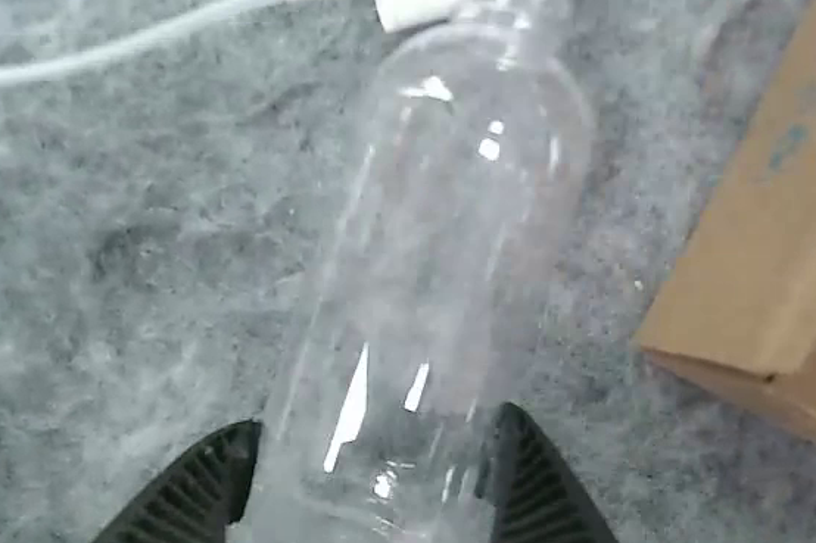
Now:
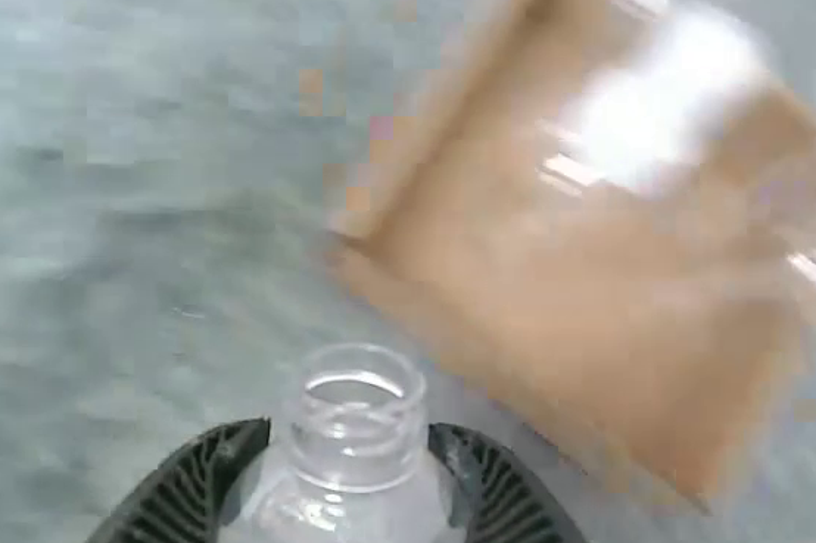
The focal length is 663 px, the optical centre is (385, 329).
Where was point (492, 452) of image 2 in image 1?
on the gripper
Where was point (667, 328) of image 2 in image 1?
out of view
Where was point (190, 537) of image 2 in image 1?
on the gripper
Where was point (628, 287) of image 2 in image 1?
out of view
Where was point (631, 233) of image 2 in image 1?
out of view
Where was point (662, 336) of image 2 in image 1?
out of view
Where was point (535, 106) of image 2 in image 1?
out of view
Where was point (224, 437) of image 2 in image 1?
on the gripper
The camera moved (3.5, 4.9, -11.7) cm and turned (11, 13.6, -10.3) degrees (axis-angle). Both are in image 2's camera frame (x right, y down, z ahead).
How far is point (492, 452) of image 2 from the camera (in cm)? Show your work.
Same point in image 1: it moves with the camera, so can't triangulate
Depth ≈ 12.0 cm
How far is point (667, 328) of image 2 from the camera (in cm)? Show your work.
Same point in image 1: out of view, so can't triangulate
Depth ≈ 28.0 cm
